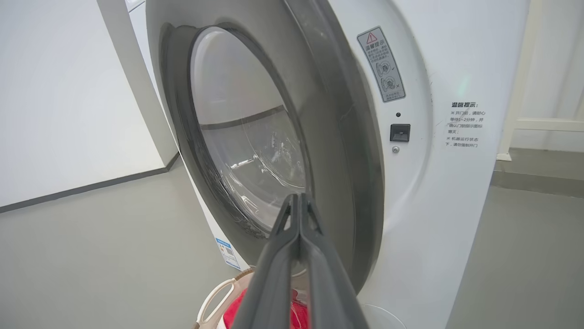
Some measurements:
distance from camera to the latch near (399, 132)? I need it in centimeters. Maybe 25.9 centimeters.
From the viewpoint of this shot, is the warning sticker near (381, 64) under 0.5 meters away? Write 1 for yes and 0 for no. 1
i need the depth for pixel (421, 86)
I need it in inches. About 8.9 inches.
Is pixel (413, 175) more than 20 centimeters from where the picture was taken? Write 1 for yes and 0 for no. 1
